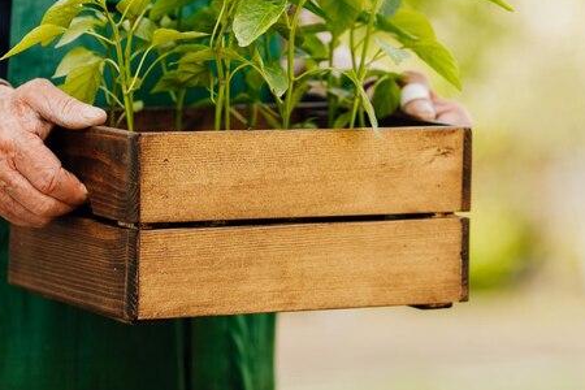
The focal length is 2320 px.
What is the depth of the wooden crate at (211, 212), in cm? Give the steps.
Endpoints: (11, 229), (470, 229)
Physical size ≈ 35.2 cm
Size in pixels = 470 - 11 = 459 px
Depth = focal length × physical size / size in pixels = 2320 × 35.2 / 459 = 177.9 cm
